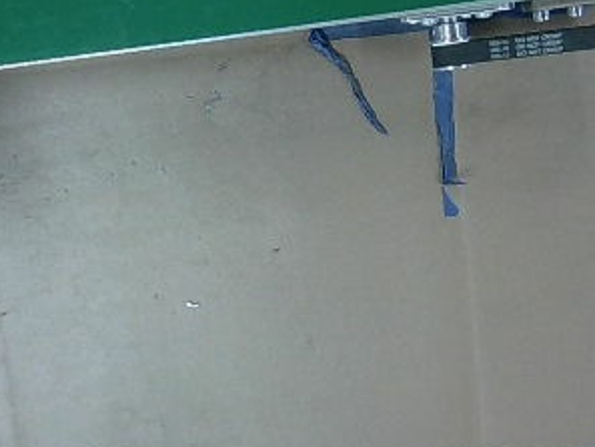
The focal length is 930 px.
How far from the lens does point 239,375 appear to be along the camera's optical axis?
1.644 feet

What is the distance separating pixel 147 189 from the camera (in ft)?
1.588

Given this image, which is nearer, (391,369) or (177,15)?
(177,15)

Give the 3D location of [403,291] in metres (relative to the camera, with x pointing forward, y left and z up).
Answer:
(0.487, -0.055, -0.035)

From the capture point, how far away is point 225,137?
18.75 inches

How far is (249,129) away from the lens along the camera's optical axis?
0.475 m

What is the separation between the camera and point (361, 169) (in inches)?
18.73

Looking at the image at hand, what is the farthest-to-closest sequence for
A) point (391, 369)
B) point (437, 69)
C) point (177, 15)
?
point (391, 369) → point (437, 69) → point (177, 15)

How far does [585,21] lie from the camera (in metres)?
0.393

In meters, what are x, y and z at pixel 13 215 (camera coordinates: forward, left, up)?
(0.490, 0.146, 0.005)

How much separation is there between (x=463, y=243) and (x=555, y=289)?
5.4cm

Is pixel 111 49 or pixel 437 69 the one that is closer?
pixel 111 49

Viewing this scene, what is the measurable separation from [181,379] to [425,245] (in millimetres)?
147

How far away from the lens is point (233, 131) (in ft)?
1.559

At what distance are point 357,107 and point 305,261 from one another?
0.277 ft

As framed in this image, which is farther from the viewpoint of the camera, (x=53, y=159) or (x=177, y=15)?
(x=53, y=159)

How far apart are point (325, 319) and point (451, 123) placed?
12.1cm

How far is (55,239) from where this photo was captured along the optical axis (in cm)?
49.2

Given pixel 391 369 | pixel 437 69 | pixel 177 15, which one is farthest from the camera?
pixel 391 369

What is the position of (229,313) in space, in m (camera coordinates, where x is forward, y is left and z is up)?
(0.495, 0.035, -0.047)

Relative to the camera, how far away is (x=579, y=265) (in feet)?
1.572

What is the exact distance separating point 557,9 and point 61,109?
250mm

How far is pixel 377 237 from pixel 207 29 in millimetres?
149
